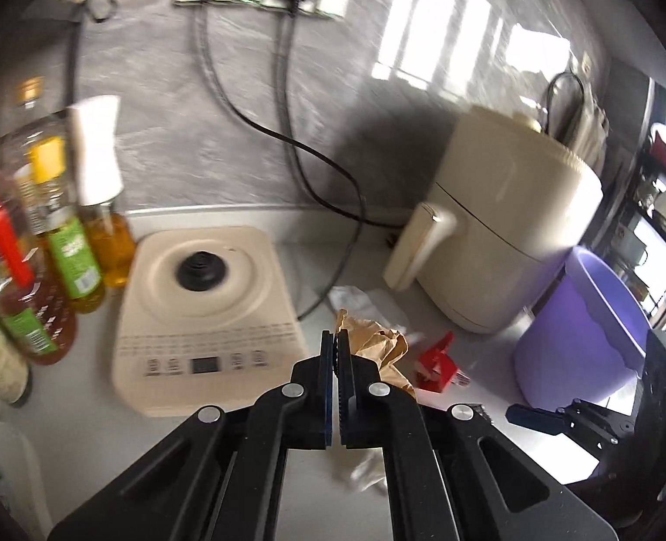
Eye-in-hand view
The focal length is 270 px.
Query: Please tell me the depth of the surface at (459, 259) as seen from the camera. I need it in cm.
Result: Depth: 29 cm.
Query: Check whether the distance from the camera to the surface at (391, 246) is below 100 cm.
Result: Yes
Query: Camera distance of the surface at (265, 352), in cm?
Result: 21 cm or so.
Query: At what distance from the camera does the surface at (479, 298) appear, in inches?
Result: 11 in or so.
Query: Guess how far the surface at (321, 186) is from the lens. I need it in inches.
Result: The camera is 14 in from the surface at (321, 186).
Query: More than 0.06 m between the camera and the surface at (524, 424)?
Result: Yes
